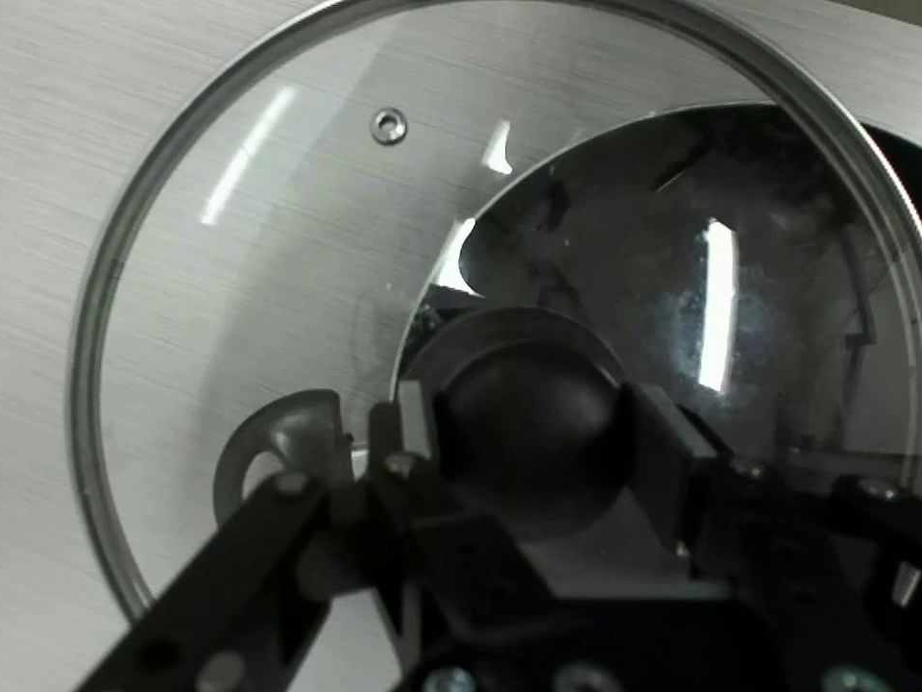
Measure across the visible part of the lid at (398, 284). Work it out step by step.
True span ≈ 24.3 cm
Opposite edges: (76, 331), (912, 211)
Span in the image = √((912 - 76)² + (331 - 211)²) = 845 px
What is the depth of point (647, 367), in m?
0.211
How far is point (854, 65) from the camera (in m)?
0.337
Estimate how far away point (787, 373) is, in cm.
21.1
